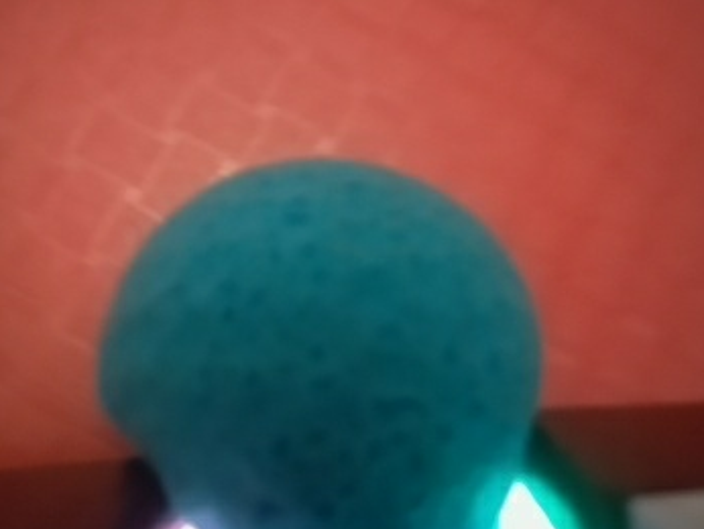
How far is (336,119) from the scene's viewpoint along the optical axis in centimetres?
8.0

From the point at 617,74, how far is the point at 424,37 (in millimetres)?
26

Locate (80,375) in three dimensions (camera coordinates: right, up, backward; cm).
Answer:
(-3.0, -1.2, -7.3)

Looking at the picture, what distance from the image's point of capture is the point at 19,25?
0.253 ft

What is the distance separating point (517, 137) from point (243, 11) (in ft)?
0.121

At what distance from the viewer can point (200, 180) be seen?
0.077 meters

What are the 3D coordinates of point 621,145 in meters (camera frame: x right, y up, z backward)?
(0.034, 0.015, -0.085)

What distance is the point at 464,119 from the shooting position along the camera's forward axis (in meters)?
0.082

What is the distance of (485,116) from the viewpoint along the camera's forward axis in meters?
0.083

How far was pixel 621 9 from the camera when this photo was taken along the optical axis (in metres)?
0.087

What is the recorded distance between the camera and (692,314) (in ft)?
0.272

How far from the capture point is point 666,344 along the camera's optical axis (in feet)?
0.269

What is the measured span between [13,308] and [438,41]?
5.9 cm

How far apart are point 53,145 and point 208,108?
0.018 meters

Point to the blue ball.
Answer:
(324,379)
